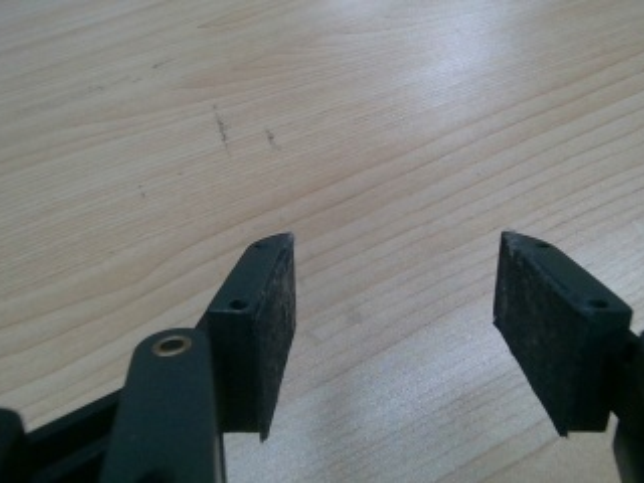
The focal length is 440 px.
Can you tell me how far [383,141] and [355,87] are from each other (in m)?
0.042

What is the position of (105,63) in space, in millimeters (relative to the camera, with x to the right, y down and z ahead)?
(-127, -105, 266)

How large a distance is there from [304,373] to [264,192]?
0.270 feet

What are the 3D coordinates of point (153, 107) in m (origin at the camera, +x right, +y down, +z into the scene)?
(-0.088, -0.071, 0.236)

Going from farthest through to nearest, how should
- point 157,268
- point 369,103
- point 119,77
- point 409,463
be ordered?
point 119,77
point 369,103
point 157,268
point 409,463

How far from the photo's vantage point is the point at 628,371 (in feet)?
0.215

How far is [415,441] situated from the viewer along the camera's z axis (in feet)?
0.421

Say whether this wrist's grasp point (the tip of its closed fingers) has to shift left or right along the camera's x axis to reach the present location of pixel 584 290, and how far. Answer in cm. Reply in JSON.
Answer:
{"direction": "right", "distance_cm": 2.8}

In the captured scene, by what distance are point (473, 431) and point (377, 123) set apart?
13.9 cm

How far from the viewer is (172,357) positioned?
0.217 feet

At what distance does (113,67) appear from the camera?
0.262 m

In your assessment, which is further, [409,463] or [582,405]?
[409,463]

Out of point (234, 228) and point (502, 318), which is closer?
point (502, 318)

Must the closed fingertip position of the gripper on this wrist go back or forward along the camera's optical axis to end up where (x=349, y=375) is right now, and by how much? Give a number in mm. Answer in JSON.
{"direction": "forward", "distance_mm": 30}

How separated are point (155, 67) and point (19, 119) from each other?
0.077 m

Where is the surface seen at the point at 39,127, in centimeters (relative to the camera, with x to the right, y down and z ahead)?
(-14.9, -6.0, 24.0)

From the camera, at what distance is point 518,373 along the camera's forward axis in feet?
0.441

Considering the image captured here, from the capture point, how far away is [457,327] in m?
0.146

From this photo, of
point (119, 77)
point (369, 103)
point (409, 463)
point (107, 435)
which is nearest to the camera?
point (107, 435)

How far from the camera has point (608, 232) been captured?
0.514 ft

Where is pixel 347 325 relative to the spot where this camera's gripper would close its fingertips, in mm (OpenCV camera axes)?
(-8, 22, 40)

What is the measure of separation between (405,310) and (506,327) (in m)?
0.052

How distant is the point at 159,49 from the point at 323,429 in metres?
0.238

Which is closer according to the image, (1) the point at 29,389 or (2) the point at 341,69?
(1) the point at 29,389

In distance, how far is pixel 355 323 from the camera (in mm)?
152

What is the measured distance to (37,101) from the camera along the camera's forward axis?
9.97 inches

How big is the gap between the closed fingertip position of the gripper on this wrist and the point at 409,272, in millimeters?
50
